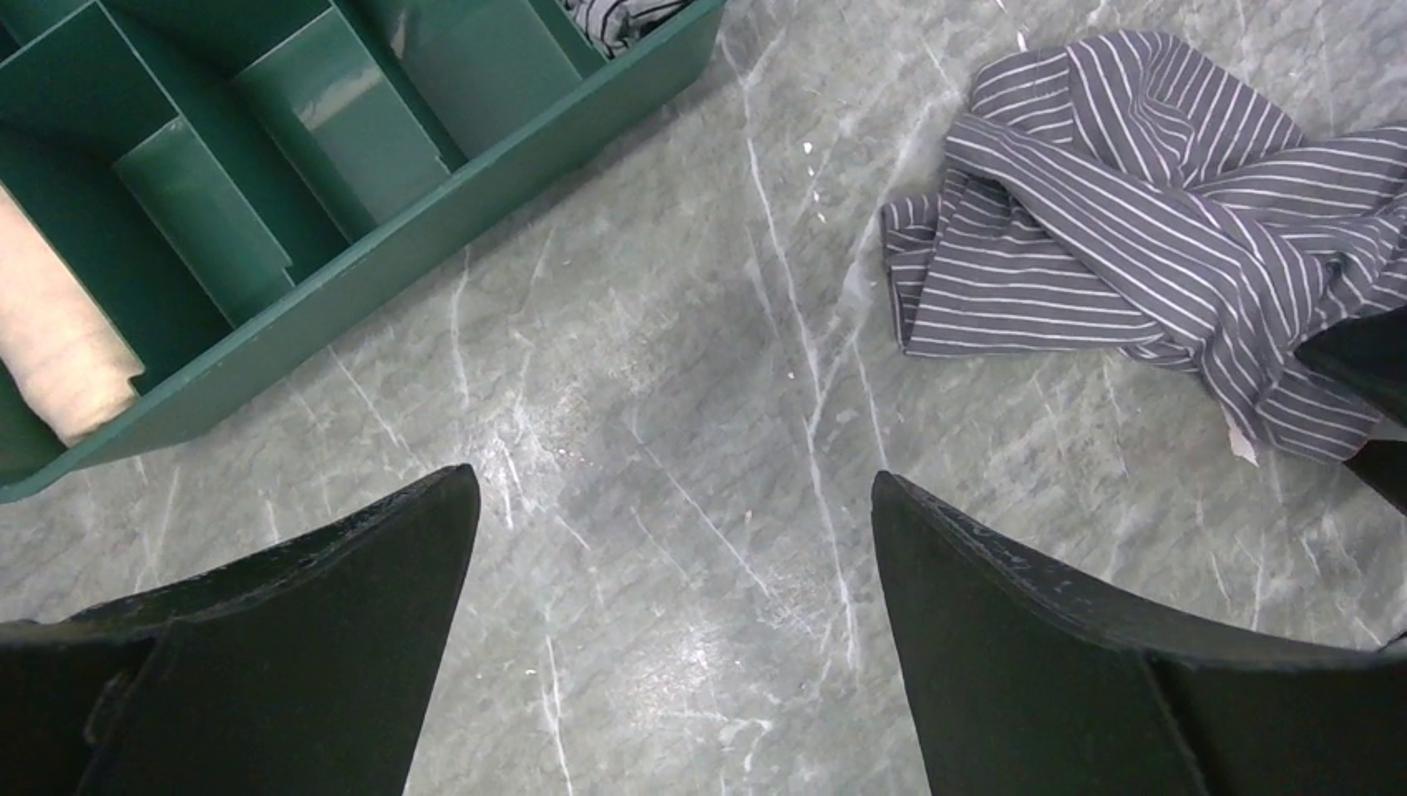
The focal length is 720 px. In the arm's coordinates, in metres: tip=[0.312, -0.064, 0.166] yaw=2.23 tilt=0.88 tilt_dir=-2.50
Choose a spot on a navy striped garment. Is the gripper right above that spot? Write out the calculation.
Navy striped garment: pixel (1140, 223)
Where the gripper would land: (678, 442)
Error right in the picture ~ 0.178 m
Error up in the picture ~ 0.089 m
Picture right, in the arm's axes = (cos(yaw), sin(yaw)) = (cos(2.23), sin(2.23)) = (-0.612, 0.790)
Picture up, in the arm's axes = (-sin(yaw), cos(yaw)) = (-0.790, -0.612)
Move = error right * picture right + error up * picture up = 0.178 * (-0.612, 0.790) + 0.089 * (-0.790, -0.612) = (-0.179, 0.086) m
Target = tip + move = (0.312, -0.064) + (-0.179, 0.086) = (0.133, 0.022) m
Length of the move = sqrt((-0.179)**2 + 0.086**2) = 0.199 m
Lined up (within 0.02 m)? 0.199 >= 0.02, so no
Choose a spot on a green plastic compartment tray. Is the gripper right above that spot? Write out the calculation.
Green plastic compartment tray: pixel (266, 150)
Where the gripper would land: (678, 442)
Error right in the picture ~ -0.163 m
Error up in the picture ~ 0.113 m
Picture right, in the arm's axes = (cos(yaw), sin(yaw)) = (cos(2.23), sin(2.23)) = (-0.612, 0.790)
Picture up, in the arm's axes = (-sin(yaw), cos(yaw)) = (-0.790, -0.612)
Move = error right * picture right + error up * picture up = -0.163 * (-0.612, 0.790) + 0.113 * (-0.790, -0.612) = (0.010, -0.198) m
Target = tip + move = (0.312, -0.064) + (0.010, -0.198) = (0.322, -0.262) m
Length of the move = sqrt(0.010**2 + (-0.198)**2) = 0.198 m
Lined up (within 0.02 m)? 0.198 >= 0.02, so no
